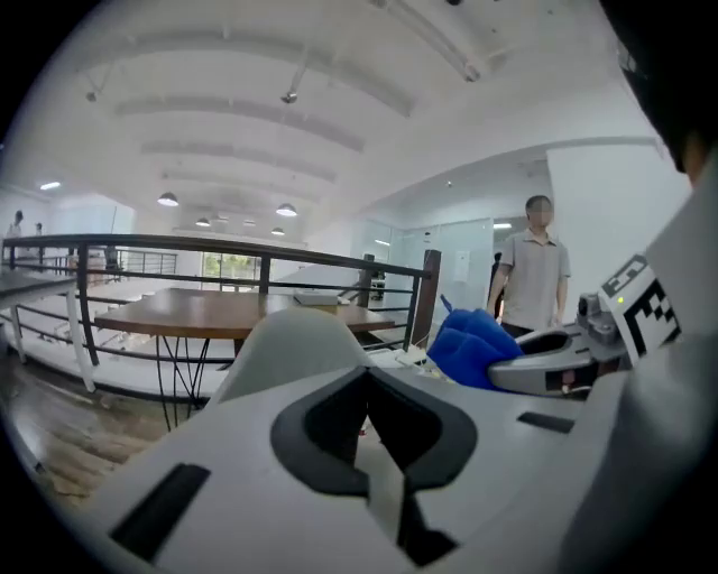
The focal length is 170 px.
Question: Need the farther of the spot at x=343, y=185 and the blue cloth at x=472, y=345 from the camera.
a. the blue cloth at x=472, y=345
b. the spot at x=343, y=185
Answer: b.

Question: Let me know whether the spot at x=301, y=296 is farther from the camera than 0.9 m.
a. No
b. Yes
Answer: a.

